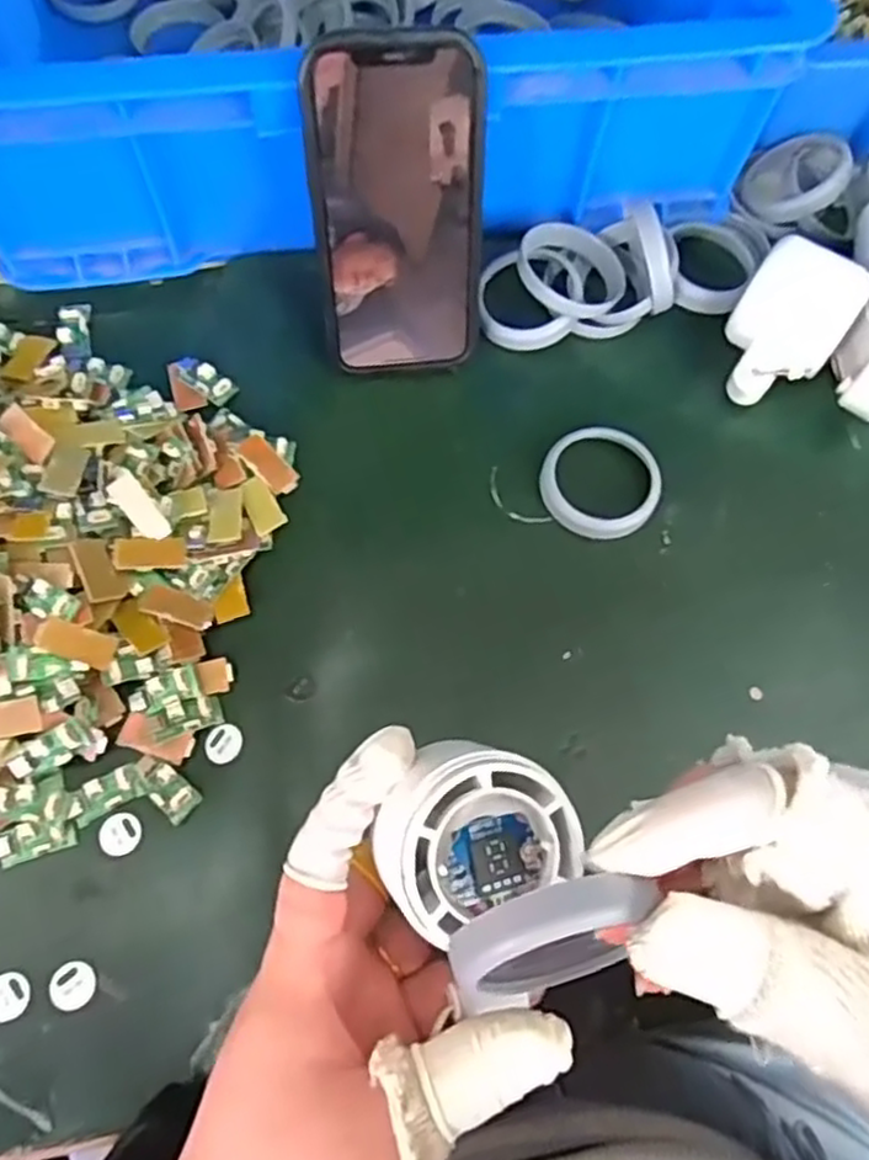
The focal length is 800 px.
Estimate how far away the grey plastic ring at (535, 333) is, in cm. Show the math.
Edge pixels: (489, 263), (552, 346)
Real span ≈ 5.7 cm
Apparent span = √((552 - 489)² + (346 - 263)²) = 104 px
Depth = focal length · real span / apparent span = 800 · 5.7 / 104 = 43.8 cm
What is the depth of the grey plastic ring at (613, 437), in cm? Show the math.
Edge pixels: (538, 483), (662, 483)
Real span ≈ 6.2 cm
Apparent span = 662 - 538 = 124 px
Depth = focal length · real span / apparent span = 800 · 6.2 / 124 = 40.0 cm
